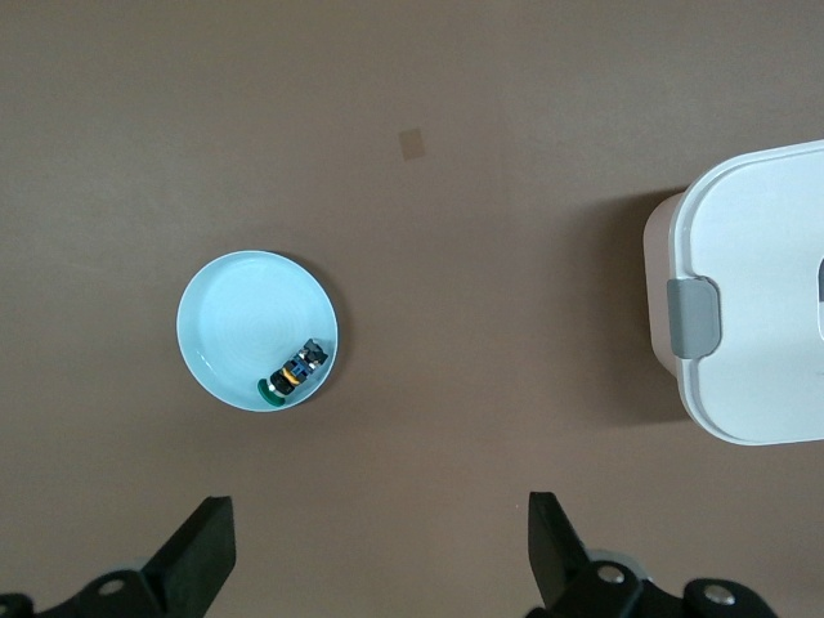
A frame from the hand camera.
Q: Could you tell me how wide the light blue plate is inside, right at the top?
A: about 17.4 cm
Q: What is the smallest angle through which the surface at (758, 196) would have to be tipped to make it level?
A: about 4 deg
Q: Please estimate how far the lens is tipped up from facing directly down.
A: about 10 deg
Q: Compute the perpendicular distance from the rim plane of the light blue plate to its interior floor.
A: about 1.4 cm
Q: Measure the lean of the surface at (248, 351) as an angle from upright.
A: about 89 deg
